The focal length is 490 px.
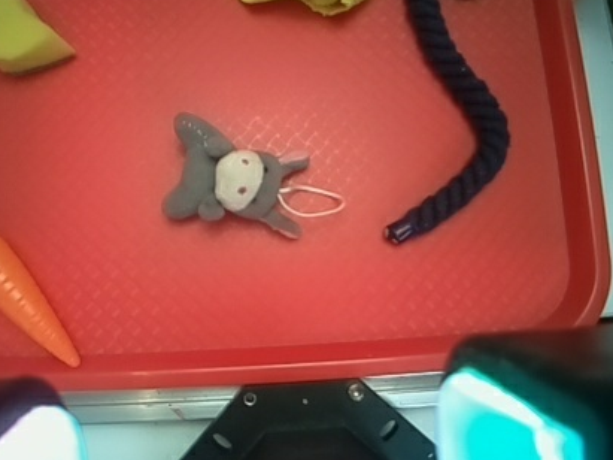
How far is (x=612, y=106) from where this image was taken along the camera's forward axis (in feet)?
1.104

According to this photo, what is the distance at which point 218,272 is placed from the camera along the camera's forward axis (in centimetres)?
29.1

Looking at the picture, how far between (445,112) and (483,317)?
0.422 feet

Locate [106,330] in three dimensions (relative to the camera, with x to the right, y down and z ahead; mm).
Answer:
(-118, 60, 282)

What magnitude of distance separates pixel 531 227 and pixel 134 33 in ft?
0.910

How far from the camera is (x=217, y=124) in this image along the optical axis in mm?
301

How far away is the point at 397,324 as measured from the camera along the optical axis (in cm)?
29.8

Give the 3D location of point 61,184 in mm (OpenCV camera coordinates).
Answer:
(-149, -28, 288)

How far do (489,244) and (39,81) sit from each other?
298 mm

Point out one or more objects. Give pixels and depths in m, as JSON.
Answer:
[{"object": "gray animal", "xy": [227, 179], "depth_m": 0.261}]

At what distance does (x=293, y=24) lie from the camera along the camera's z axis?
31.2cm

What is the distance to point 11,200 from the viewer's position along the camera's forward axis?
0.284 meters

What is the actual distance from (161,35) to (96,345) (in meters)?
0.196

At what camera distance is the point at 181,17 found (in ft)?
1.004

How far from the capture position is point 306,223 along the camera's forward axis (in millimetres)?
299
